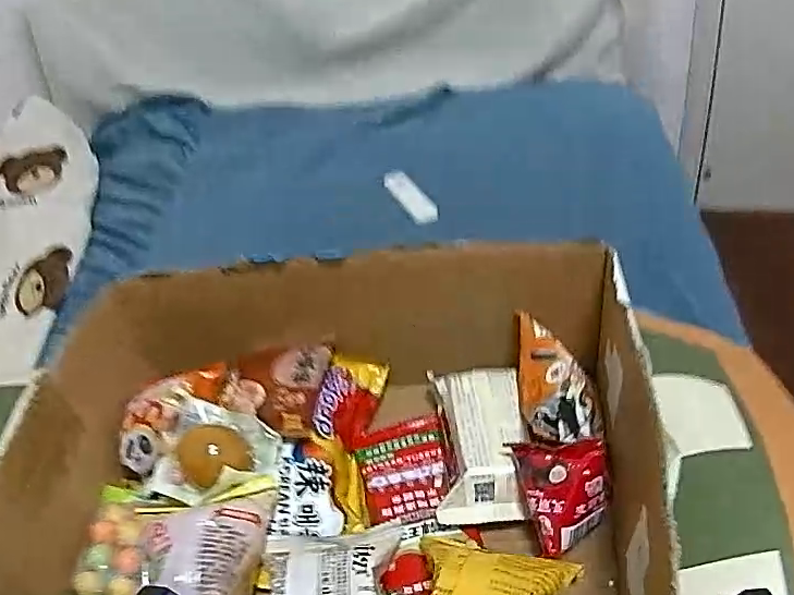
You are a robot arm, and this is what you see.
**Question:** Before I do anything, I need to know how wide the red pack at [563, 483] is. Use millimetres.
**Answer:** Close to 45 millimetres.

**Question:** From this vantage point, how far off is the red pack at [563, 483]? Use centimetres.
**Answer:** It's roughly 33.1 centimetres from the lens.

